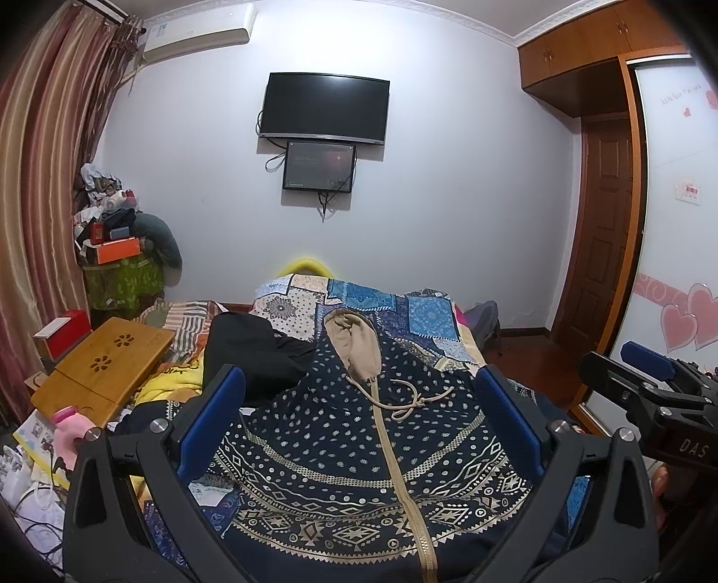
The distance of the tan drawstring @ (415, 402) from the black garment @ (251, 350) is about thirty-six centimetres.
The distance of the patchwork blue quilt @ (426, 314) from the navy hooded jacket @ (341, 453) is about seventy centimetres.
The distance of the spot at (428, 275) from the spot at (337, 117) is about one hundred eighteen centimetres.
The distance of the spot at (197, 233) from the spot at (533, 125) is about two hundred fifty-eight centimetres.
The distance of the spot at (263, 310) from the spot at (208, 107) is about one hundred forty-seven centimetres.
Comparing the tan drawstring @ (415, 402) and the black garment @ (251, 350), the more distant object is the black garment.
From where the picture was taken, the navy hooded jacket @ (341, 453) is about thirty-eight centimetres away.
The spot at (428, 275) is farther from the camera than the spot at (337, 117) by forty-eight centimetres.
